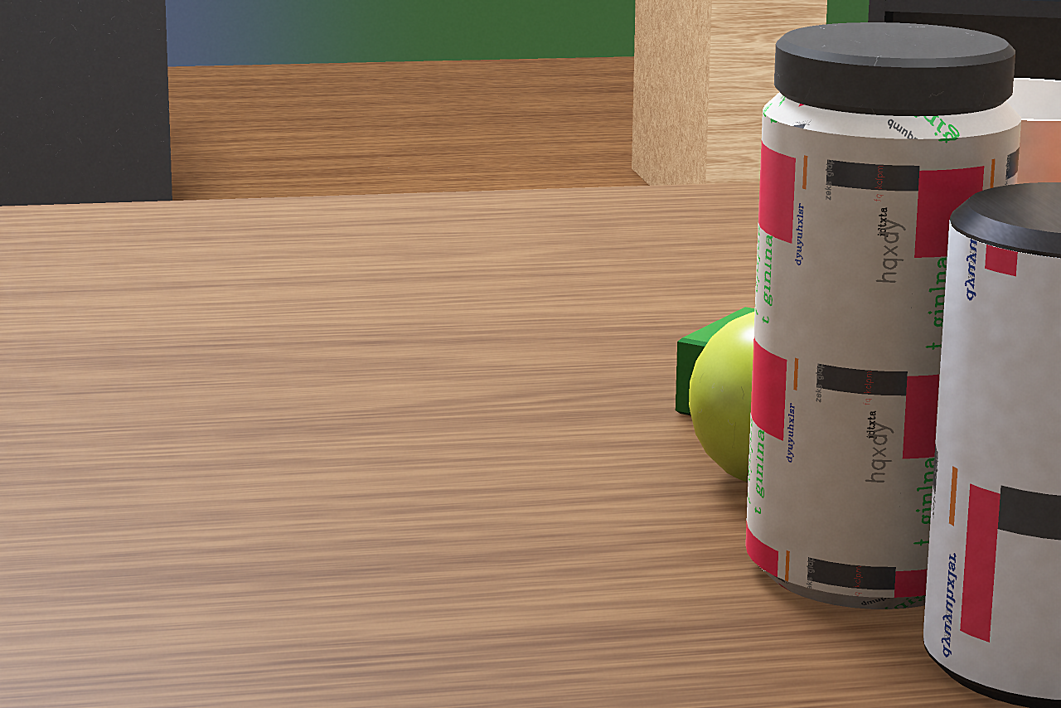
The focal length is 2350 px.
Range to the jar @ x=862, y=293?
615 mm
Estimate depth: point x=771, y=320.
637 mm
Does point x=926, y=472 lie beyond 300 mm of the camera? (yes/no)
yes
Estimate the extra distance from the camera to point x=213, y=277 compared with point x=525, y=455.
210 mm
Which sits closer to the camera, point x=911, y=196 or point x=535, y=71, in this frame?
point x=911, y=196
Tell me the distance from the viewpoint to point x=866, y=696.
592 mm
The jar @ x=862, y=293 to point x=525, y=455, how far?
181 mm
